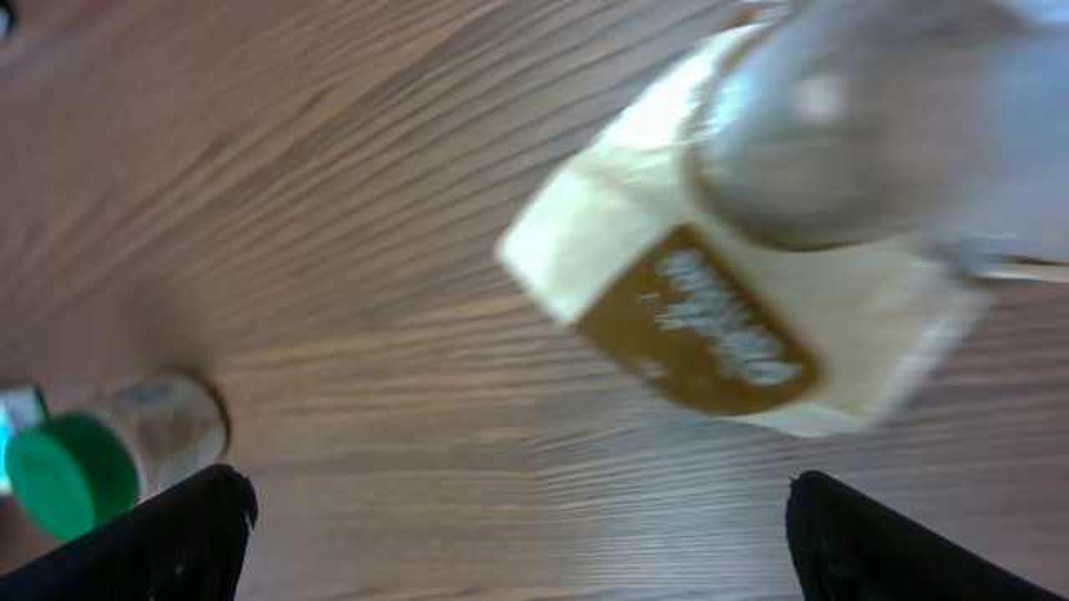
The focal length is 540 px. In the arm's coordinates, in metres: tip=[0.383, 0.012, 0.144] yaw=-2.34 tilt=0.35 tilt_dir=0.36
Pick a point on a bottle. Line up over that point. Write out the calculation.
Bottle: pixel (124, 448)
Going straight down, the gripper lands at: (629, 310)
Offset right in the picture: about -0.261 m
Offset up in the picture: about -0.098 m
Picture right, in the arm's axes = (cos(yaw), sin(yaw)) = (cos(-2.34), sin(-2.34)) = (-0.696, -0.718)
Picture up, in the arm's axes = (-sin(yaw), cos(yaw)) = (0.718, -0.696)
Move = offset right * picture right + offset up * picture up = -0.261 * (-0.696, -0.718) + (-0.098) * (0.718, -0.696) = (0.111, 0.256) m
Goal = tip + move = (0.383, 0.012) + (0.111, 0.256) = (0.494, 0.268) m
Length of the move = sqrt(0.111^2 + 0.256^2) = 0.279 m
Already lined up (within 0.02 m)? 0.279 >= 0.02, so no
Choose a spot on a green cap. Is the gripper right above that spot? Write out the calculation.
Green cap: pixel (72, 473)
Going straight down, the gripper lands at: (629, 310)
Offset right in the picture: about -0.268 m
Offset up in the picture: about -0.100 m
Picture right, in the arm's axes = (cos(yaw), sin(yaw)) = (cos(-2.34), sin(-2.34)) = (-0.696, -0.718)
Picture up, in the arm's axes = (-sin(yaw), cos(yaw)) = (0.718, -0.696)
Move = offset right * picture right + offset up * picture up = -0.268 * (-0.696, -0.718) + (-0.100) * (0.718, -0.696) = (0.115, 0.262) m
Goal = tip + move = (0.383, 0.012) + (0.115, 0.262) = (0.498, 0.274) m
Length of the move = sqrt(0.115^2 + 0.262^2) = 0.286 m
Lined up (within 0.02 m)? 0.286 >= 0.02, so no
